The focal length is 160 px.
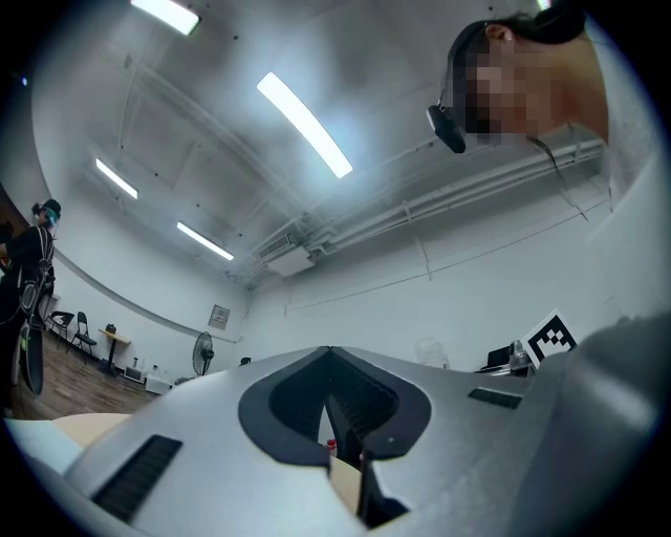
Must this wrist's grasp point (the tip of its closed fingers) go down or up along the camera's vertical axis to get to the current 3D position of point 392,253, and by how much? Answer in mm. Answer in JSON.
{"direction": "up", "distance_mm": 282}

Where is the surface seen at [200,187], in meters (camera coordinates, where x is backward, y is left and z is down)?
(-2.170, 2.423, -1.473)

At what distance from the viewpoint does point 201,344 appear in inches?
89.42

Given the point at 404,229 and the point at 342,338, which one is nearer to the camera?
the point at 342,338

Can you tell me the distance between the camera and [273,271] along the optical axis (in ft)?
13.29

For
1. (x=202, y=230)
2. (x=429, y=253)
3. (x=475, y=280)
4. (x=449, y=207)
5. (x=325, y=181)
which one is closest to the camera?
(x=475, y=280)

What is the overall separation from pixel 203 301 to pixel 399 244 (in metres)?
4.67

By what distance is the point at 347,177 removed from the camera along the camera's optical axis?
237.1cm

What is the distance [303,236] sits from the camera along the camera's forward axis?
9.433 feet

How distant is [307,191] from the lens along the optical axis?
2496 millimetres

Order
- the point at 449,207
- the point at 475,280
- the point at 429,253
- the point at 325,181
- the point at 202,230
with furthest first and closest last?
the point at 202,230, the point at 325,181, the point at 429,253, the point at 449,207, the point at 475,280

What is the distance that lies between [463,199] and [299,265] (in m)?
2.88

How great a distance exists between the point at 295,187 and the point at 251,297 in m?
3.61

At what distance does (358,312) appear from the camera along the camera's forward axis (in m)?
2.20

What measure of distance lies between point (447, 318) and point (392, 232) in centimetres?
159.0

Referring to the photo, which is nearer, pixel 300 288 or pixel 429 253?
pixel 429 253

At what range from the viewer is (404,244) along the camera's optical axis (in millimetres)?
2278

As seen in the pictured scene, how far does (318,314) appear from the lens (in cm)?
262.7

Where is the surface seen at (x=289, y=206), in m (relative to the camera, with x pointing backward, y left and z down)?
(-2.631, 0.784, -1.100)

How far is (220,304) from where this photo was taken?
3.71m

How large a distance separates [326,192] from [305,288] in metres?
1.88

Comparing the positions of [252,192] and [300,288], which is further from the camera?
[300,288]

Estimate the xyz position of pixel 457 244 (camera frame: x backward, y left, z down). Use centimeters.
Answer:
(-176.1, -162.8, -30.7)

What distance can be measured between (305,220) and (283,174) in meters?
0.92

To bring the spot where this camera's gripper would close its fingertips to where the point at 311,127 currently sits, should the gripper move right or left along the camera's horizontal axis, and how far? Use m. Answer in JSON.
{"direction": "left", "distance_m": 0.211}

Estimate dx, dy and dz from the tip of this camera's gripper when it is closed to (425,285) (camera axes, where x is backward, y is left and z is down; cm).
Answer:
(-169.8, -112.9, 16.9)

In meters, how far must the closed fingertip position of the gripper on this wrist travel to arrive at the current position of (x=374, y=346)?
2.01
